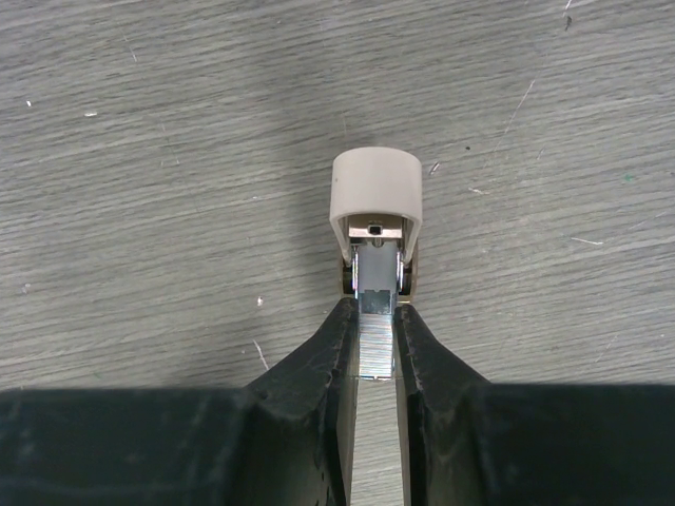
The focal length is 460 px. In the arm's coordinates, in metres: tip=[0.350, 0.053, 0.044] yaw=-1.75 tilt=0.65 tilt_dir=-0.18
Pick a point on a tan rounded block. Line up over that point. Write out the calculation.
Tan rounded block: pixel (377, 196)
Where the gripper would land: (376, 313)
Gap right in the picture ≈ 0.001 m
Gap up in the picture ≈ 0.043 m
Picture right, in the arm's axes = (cos(yaw), sin(yaw)) = (cos(-1.75), sin(-1.75)) = (-0.178, -0.984)
Picture up, in the arm's axes = (-sin(yaw), cos(yaw)) = (0.984, -0.178)
Move = gap right * picture right + gap up * picture up = 0.001 * (-0.178, -0.984) + 0.043 * (0.984, -0.178) = (0.042, -0.009) m
New position = tip + move = (0.350, 0.053) + (0.042, -0.009) = (0.392, 0.044) m
Distance to move = sqrt(0.042^2 + (-0.009)^2) = 0.043 m
Lined up before moving (within 0.02 m)? 0.043 >= 0.02, so no
